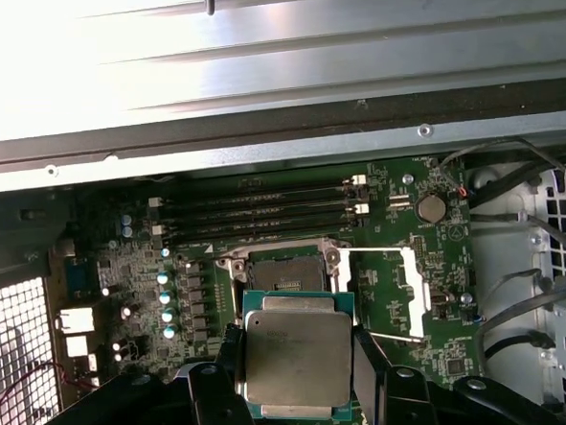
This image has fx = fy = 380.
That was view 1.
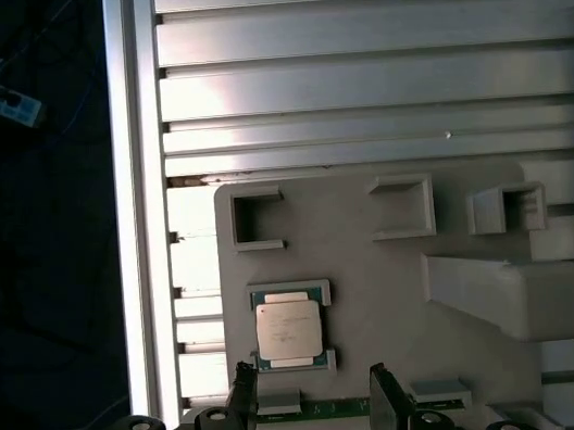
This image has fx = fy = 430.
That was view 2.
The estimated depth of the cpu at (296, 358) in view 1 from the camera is 0.152 meters.
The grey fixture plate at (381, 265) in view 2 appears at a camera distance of 0.298 meters.
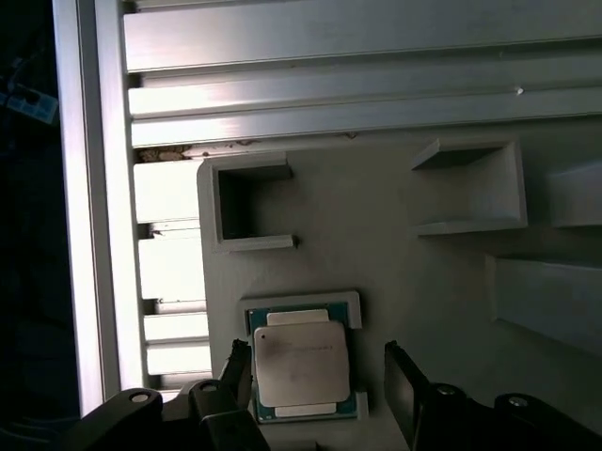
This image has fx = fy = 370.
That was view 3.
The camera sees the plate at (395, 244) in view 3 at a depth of 0.185 meters.
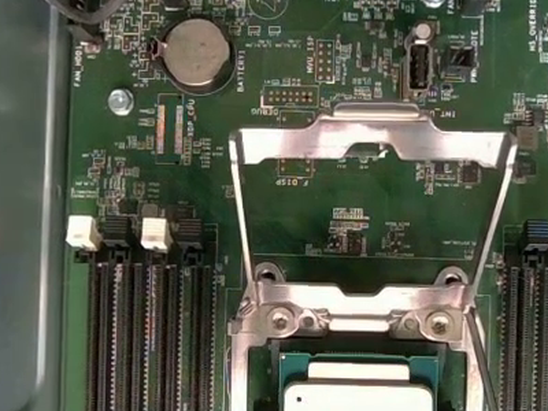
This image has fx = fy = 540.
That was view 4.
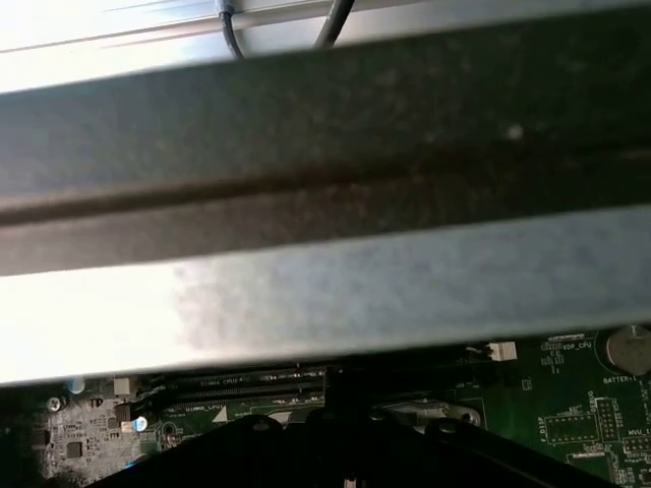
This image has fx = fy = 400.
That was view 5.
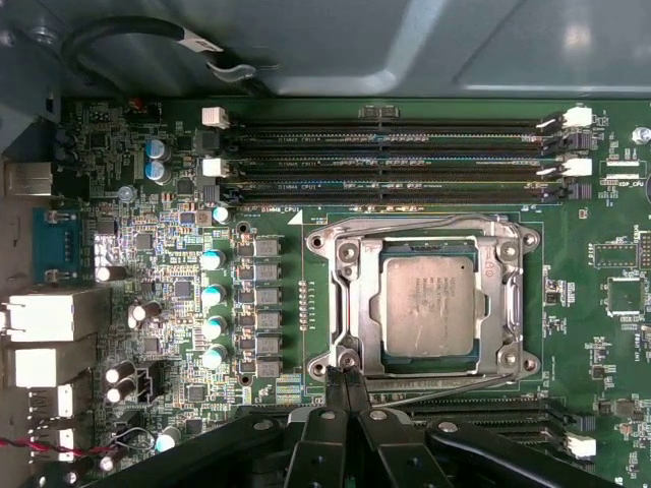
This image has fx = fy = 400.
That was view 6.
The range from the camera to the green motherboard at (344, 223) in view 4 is 0.166 meters.
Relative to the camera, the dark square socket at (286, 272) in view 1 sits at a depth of 0.290 meters.
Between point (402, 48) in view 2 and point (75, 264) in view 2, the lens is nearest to point (402, 48) in view 2.
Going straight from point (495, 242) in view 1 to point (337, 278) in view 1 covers 0.136 meters.
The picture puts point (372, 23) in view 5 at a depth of 0.210 meters.
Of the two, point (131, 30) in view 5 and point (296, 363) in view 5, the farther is point (131, 30) in view 5.
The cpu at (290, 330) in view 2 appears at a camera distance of 0.282 meters.
